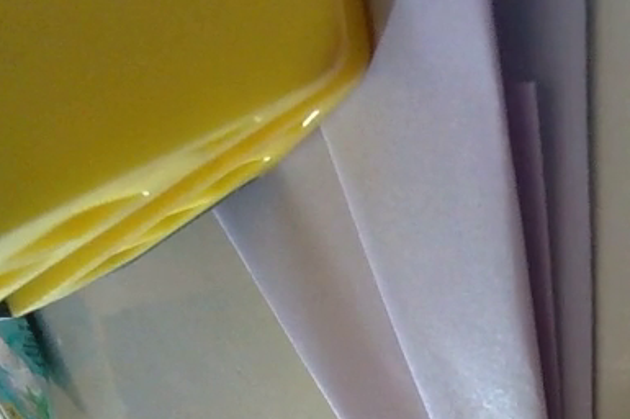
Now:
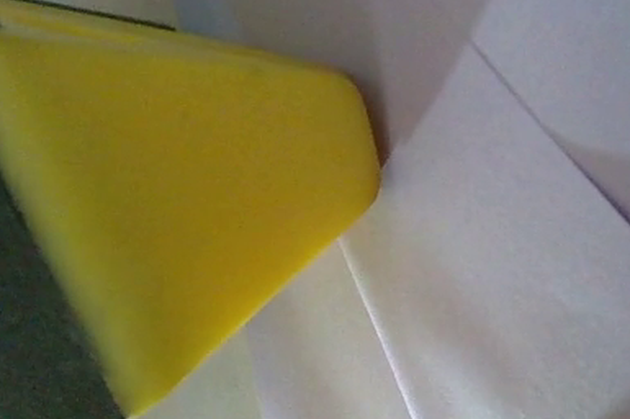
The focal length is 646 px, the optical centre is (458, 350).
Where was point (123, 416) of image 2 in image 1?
moved
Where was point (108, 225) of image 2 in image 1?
out of view
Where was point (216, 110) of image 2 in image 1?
out of view
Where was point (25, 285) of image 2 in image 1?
out of view
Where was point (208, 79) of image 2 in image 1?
out of view
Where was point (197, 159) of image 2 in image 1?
out of view
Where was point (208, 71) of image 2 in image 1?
out of view
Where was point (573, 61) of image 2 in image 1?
out of view
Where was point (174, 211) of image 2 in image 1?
out of view
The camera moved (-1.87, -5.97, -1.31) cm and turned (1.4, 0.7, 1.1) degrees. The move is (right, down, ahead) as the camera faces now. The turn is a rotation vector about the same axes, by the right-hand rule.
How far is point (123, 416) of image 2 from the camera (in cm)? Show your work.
Same point in image 1: it moved, so can't triangulate
Estimated depth ~ 6.2 cm
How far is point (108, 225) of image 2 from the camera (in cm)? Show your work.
Same point in image 1: out of view, so can't triangulate
Estimated depth ~ 5.5 cm
